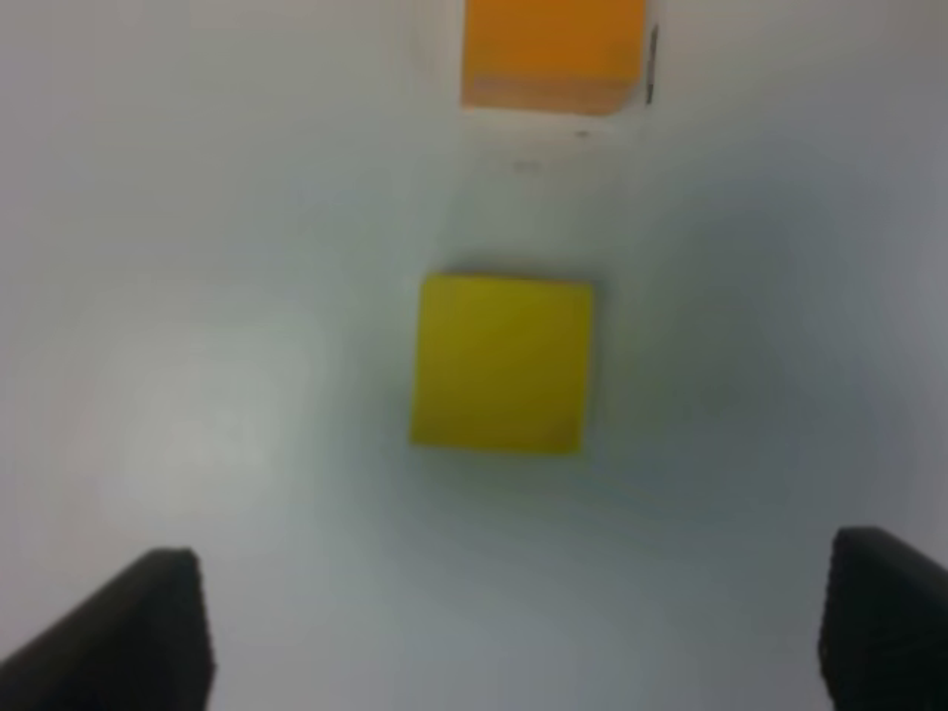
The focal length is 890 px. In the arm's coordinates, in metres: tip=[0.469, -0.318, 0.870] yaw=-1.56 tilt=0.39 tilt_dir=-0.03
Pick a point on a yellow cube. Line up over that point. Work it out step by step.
Yellow cube: at (504, 363)
Spot straight below the gripper: (480, 474)
Error right in the image: about 0.004 m
Error up in the image: about 0.030 m
Image right, in the arm's axes = (cos(yaw), sin(yaw)) = (cos(-1.56), sin(-1.56)) = (0.011, -1.000)
Image up, in the arm's axes = (-sin(yaw), cos(yaw)) = (1.000, 0.011)
Move = error right * image right + error up * image up = 0.004 * (0.011, -1.000) + 0.030 * (1.000, 0.011) = (0.030, -0.004) m
New position = tip + move = (0.469, -0.318) + (0.030, -0.004) = (0.499, -0.322) m
Distance to move = sqrt(0.030^2 + (-0.004)^2) = 0.030 m
Lined up to begin with (within 0.02 m)? 0.030 >= 0.02, so no
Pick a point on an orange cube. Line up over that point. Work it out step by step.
Orange cube: at (556, 51)
Spot straight below the gripper: (480, 474)
Error right in the image: about 0.016 m
Error up in the image: about 0.098 m
Image right, in the arm's axes = (cos(yaw), sin(yaw)) = (cos(-1.56), sin(-1.56)) = (0.011, -1.000)
Image up, in the arm's axes = (-sin(yaw), cos(yaw)) = (1.000, 0.011)
Move = error right * image right + error up * image up = 0.016 * (0.011, -1.000) + 0.098 * (1.000, 0.011) = (0.098, -0.015) m
New position = tip + move = (0.469, -0.318) + (0.098, -0.015) = (0.567, -0.333) m
Distance to move = sqrt(0.098^2 + (-0.015)^2) = 0.099 m
Lined up to begin with (within 0.02 m)? 0.099 >= 0.02, so no
